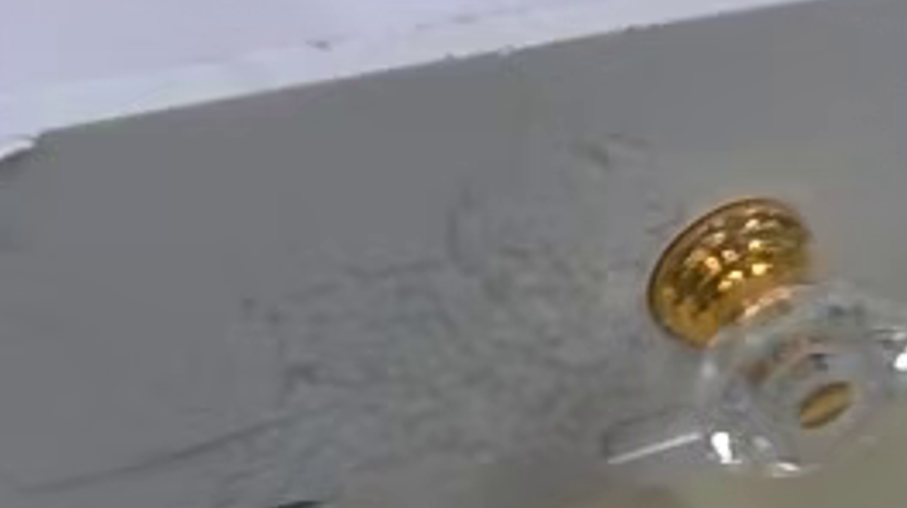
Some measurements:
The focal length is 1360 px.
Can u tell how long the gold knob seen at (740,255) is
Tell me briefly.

Around 1.5 cm, longest side.

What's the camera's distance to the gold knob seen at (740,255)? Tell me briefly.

Roughly 11.6 cm from the viewpoint.

